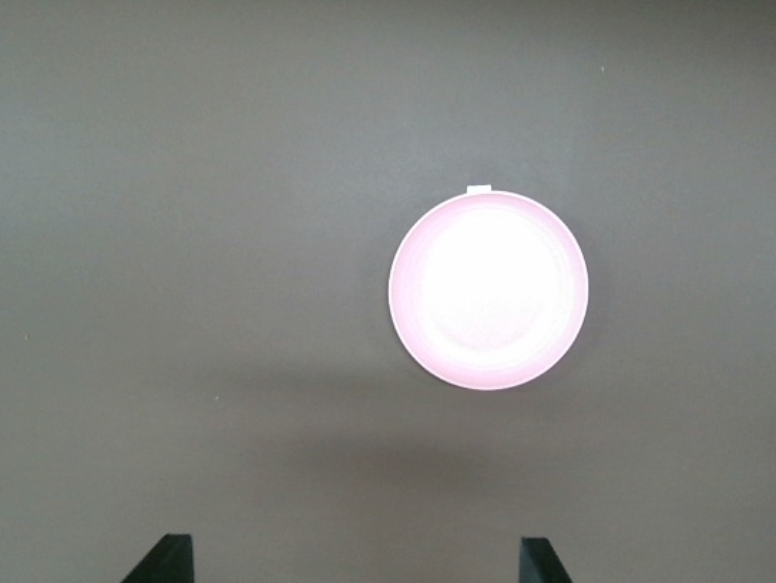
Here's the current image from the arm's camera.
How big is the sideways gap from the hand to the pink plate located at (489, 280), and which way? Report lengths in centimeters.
Right 10.8 centimeters
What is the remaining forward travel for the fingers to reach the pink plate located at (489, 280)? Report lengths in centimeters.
41.0 centimeters
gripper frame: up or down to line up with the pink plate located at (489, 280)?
Up
